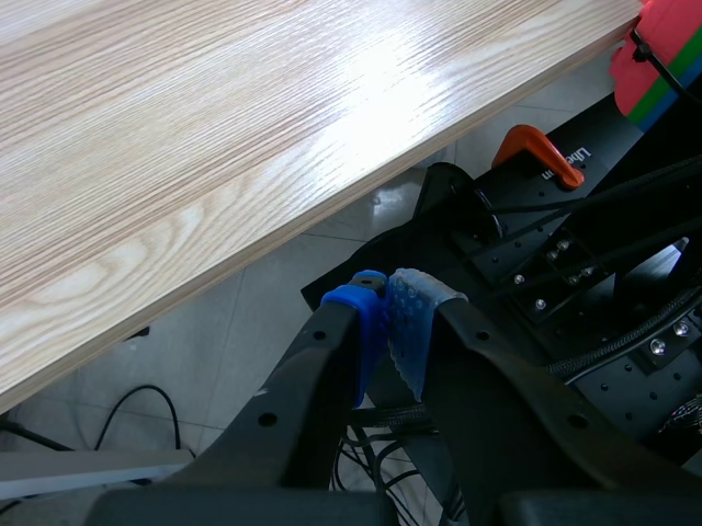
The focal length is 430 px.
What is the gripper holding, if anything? The gripper isn't holding anything; its two padded tips are just pressed together.
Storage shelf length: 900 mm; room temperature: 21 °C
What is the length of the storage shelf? 900 mm
What's the distance from my viewpoint to the orange clamp @ 538,148? 18.7 inches
Distance from the spot at pixel 509,53 to the orange clamp @ 538,148? 10.2 inches
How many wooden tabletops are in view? one
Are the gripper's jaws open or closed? closed
